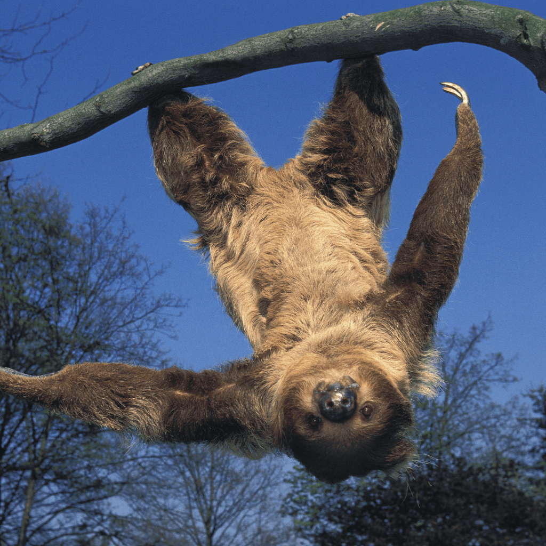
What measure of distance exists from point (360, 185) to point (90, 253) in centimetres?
1241

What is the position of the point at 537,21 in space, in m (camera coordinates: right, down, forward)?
(1.51, -1.43, 3.25)

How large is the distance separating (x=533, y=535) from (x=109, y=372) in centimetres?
1006

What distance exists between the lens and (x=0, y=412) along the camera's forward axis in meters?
13.4

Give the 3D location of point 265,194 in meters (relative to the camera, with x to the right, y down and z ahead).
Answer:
(-0.06, -0.62, 4.52)

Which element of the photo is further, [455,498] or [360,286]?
[455,498]

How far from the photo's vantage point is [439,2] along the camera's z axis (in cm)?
351

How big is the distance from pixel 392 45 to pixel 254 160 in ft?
5.05

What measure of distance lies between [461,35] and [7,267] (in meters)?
13.6

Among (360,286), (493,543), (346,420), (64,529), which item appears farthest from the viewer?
(64,529)

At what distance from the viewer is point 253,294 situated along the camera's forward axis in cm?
431

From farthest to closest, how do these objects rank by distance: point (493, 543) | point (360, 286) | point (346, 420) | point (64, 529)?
point (64, 529), point (493, 543), point (360, 286), point (346, 420)

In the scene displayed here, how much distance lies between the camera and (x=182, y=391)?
3.90 meters

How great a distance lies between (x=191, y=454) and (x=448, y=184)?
12196 millimetres

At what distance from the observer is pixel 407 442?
3580 millimetres

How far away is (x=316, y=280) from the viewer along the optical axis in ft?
12.8

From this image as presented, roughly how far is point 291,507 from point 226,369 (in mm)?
9601

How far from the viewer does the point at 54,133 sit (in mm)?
3969

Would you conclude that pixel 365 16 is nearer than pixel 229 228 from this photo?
Yes

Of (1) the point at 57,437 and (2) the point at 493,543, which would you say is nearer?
(2) the point at 493,543

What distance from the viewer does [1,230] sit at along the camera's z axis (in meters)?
14.7

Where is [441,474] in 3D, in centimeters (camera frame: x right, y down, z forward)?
(339, 404, 1145)

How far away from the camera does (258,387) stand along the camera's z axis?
12.2 feet
